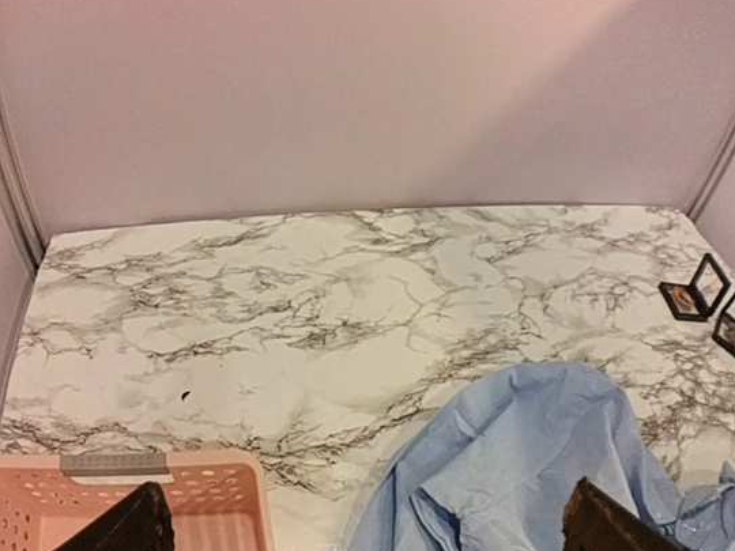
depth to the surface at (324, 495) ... 35.1 cm.
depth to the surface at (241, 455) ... 28.4 cm.
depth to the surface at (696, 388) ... 47.7 cm.
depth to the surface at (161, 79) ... 43.9 cm.
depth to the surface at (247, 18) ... 41.9 cm.
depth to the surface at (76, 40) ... 37.5 cm.
